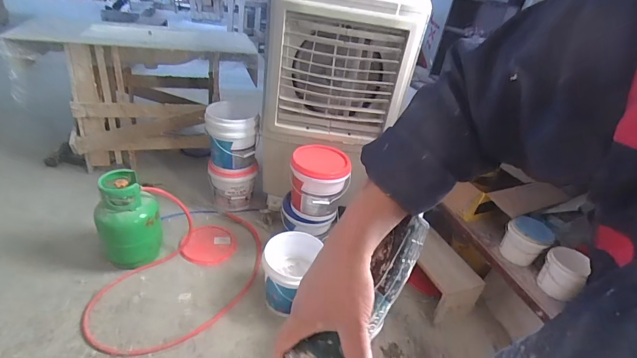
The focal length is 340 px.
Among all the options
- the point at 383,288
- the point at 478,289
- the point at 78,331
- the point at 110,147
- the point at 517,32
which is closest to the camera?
the point at 517,32

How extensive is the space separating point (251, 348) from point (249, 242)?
1.979 feet

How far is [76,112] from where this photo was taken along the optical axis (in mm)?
1848

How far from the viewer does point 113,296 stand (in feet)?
4.41

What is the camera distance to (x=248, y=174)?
1.84 meters

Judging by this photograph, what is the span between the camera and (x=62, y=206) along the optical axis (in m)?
1.74

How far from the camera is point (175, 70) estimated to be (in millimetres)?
2201

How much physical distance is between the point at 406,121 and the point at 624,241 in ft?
0.67

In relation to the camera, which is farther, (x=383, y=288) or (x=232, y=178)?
(x=232, y=178)

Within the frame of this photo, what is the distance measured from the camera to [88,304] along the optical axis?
1344 mm

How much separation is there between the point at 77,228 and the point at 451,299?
182.3 centimetres

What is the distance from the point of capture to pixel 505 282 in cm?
154.5

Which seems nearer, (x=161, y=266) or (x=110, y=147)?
(x=161, y=266)

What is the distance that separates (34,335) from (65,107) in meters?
1.31

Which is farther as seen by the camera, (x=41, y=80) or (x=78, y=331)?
(x=41, y=80)

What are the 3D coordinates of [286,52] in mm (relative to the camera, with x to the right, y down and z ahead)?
(-139, -555, 1492)

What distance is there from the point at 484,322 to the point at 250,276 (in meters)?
1.12

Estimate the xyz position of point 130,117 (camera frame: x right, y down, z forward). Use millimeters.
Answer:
(-1096, -360, 1983)

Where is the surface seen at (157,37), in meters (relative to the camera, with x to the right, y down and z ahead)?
(-0.998, -0.876, 2.110)

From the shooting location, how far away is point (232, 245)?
5.690 ft

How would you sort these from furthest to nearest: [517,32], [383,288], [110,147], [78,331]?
[110,147] → [78,331] → [383,288] → [517,32]

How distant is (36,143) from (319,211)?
1774mm

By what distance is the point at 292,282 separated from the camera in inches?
51.50
